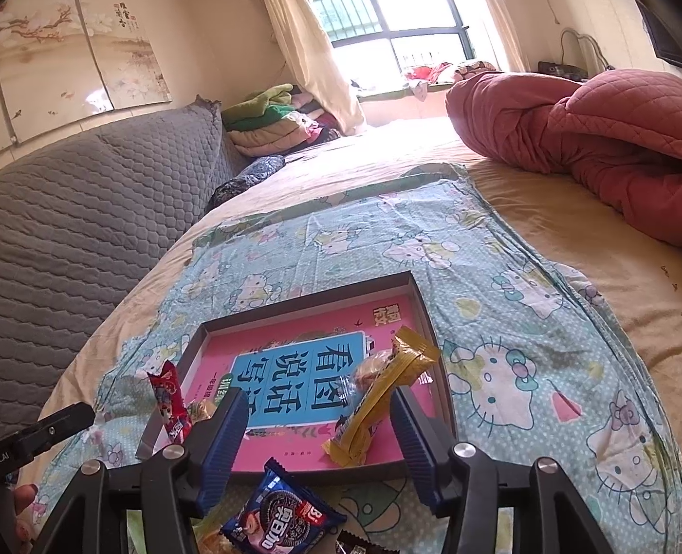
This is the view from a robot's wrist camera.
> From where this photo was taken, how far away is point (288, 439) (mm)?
Roughly 234 mm
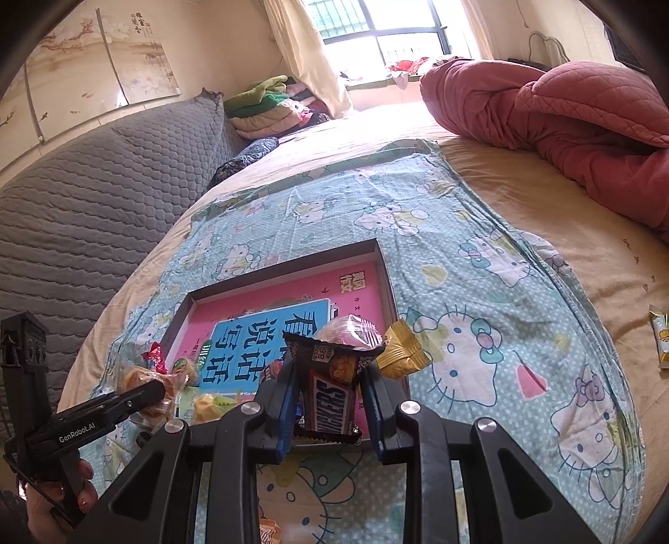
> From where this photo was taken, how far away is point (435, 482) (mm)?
Roughly 47 mm
